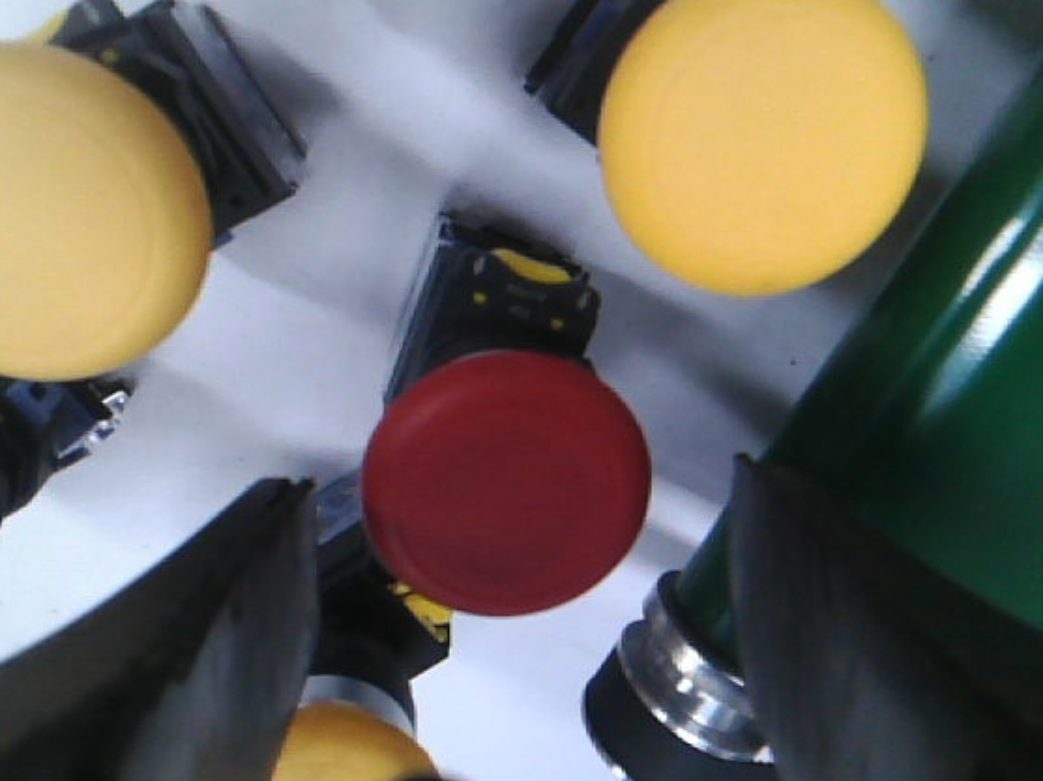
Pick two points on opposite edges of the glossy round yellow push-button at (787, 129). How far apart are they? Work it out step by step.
Physical size ≈ 3.8 cm
Edge pixels: (600, 129), (925, 129)
Size in pixels = 925 - 600 = 325 px
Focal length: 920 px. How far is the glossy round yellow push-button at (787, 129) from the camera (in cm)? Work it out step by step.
Distance = focal length * physical size / size in pixels = 920 * 3.8 / 325 = 10.8 cm
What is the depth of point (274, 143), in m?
0.159
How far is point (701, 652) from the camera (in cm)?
14.0
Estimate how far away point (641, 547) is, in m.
0.214
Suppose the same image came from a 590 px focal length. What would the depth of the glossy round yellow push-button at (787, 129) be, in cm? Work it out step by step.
Distance = focal length * physical size / size in pixels = 590 * 3.8 / 325 = 6.9 cm
